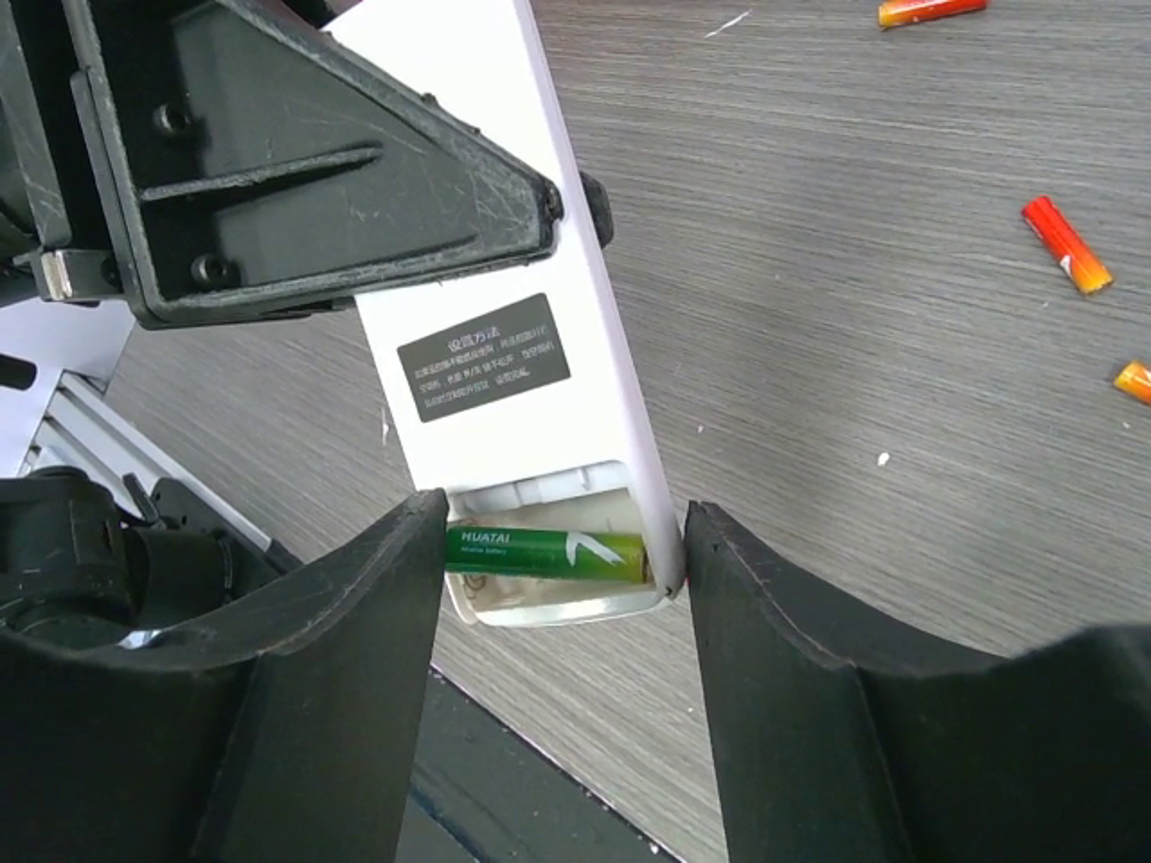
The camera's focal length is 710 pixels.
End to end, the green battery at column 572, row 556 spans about 41 mm.
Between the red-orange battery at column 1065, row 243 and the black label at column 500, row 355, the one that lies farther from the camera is the red-orange battery.
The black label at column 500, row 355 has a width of 16 mm.
